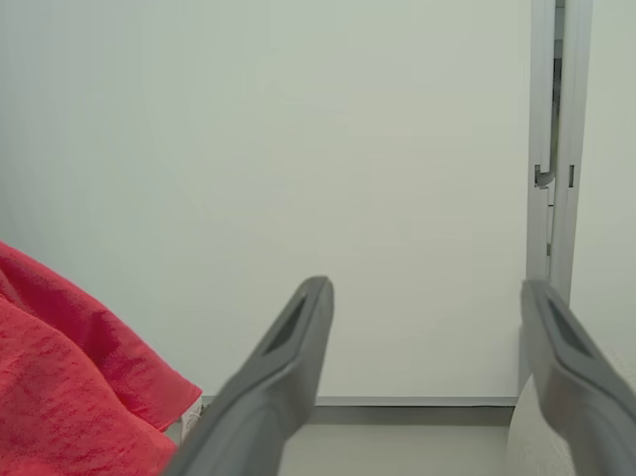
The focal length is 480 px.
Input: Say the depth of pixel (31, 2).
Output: 81cm.
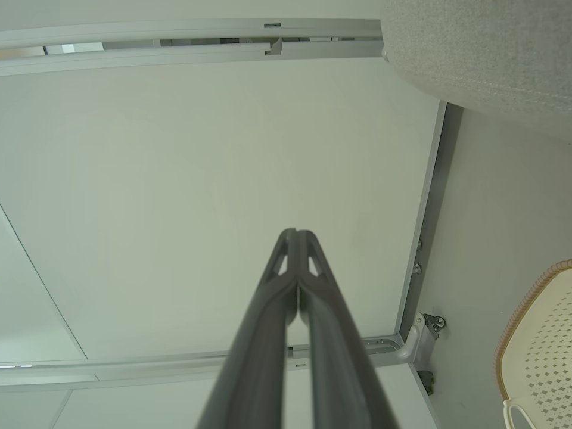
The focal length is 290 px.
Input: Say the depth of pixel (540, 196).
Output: 54cm.
